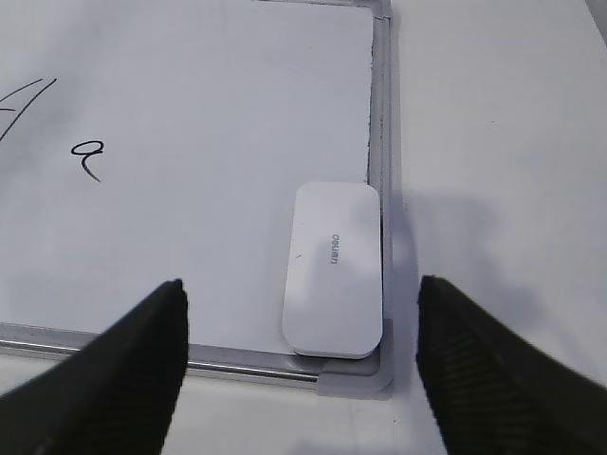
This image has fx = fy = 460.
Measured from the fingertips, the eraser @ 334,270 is 0.18 metres away.
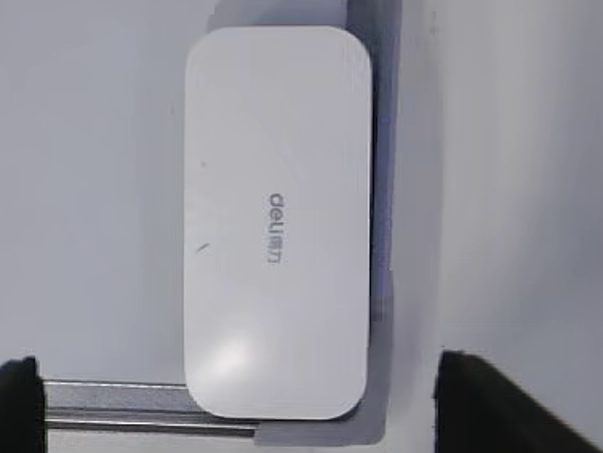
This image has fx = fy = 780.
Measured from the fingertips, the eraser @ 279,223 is 0.14 metres away.
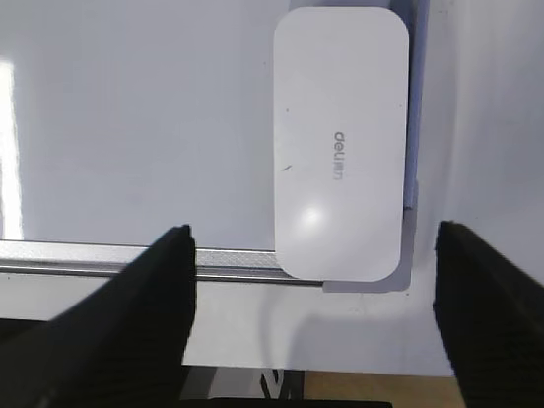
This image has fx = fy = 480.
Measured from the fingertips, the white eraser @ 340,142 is 0.11 metres away.
